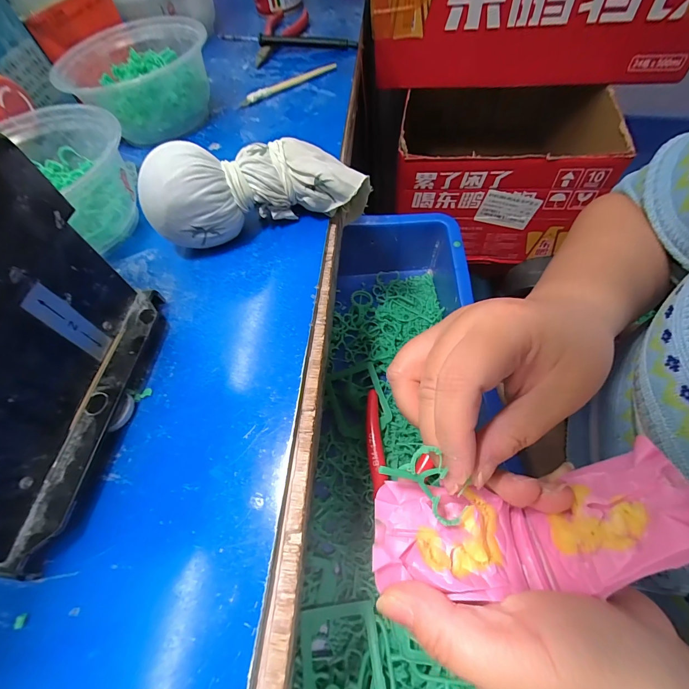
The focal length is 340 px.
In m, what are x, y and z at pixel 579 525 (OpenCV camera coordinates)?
(0.099, 0.076, 0.143)

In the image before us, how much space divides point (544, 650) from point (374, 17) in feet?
2.032

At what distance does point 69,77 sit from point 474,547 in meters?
0.480

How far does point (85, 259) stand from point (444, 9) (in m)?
0.514

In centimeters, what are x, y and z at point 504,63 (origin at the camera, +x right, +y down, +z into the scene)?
(20.6, -36.2, 45.1)

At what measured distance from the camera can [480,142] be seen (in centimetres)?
76.0

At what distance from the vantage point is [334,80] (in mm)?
366

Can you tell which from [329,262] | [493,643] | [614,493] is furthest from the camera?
[329,262]

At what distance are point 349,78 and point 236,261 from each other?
0.843 feet

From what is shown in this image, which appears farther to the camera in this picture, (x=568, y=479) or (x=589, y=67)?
(x=589, y=67)

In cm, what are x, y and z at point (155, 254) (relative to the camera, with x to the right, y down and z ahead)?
(-14.2, -6.8, 26.0)

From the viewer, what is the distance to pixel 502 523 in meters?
0.159

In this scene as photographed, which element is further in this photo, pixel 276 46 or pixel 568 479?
pixel 276 46

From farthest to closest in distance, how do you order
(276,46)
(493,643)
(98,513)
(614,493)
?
(276,46), (98,513), (614,493), (493,643)

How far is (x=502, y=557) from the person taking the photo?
0.148 meters

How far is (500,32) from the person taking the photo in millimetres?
446

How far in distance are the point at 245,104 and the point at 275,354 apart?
0.973 feet

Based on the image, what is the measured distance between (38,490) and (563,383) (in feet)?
0.808

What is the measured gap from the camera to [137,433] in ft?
0.625

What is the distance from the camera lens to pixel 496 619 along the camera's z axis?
0.120 meters

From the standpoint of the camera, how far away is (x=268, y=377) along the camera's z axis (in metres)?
0.198

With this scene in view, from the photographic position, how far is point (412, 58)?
0.483 metres
